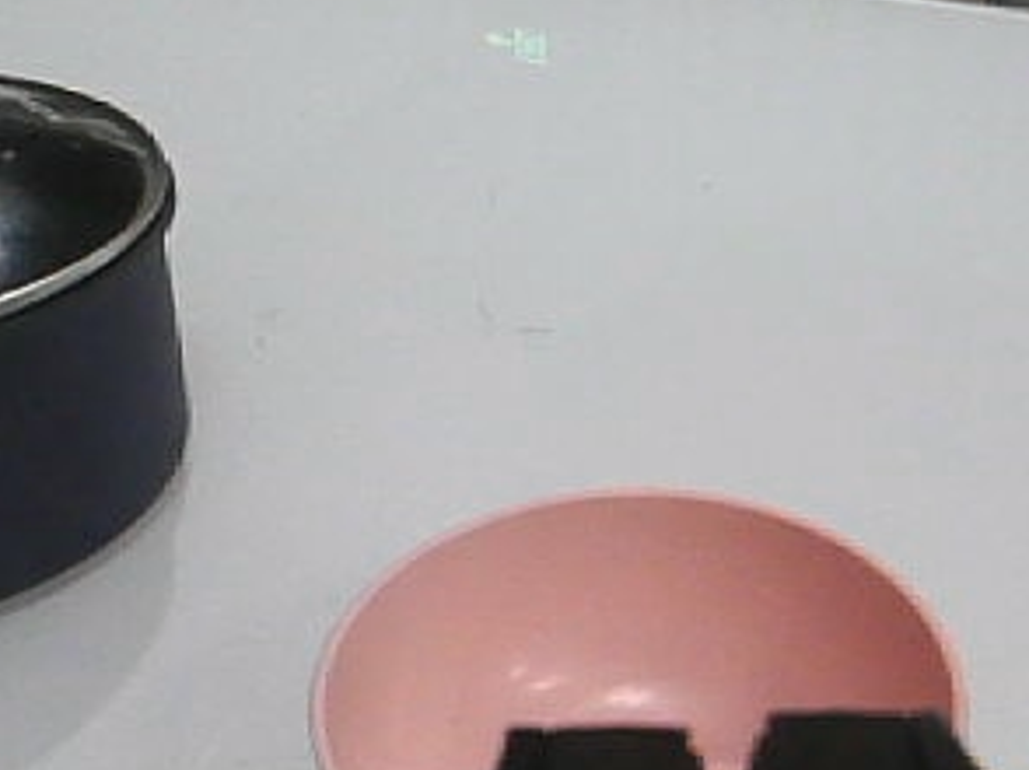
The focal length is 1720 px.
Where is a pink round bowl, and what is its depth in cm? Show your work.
Location: (708, 614)
Edges: (316, 751), (913, 596)
Apparent size = √((913 − 316)² + (751 − 596)²) = 617 px
Physical size ≈ 13.5 cm
Depth = focal length × physical size / apparent size = 1720 × 13.5 / 617 = 37.6 cm
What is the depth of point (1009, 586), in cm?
48.3
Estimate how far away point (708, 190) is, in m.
0.698
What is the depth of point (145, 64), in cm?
79.4
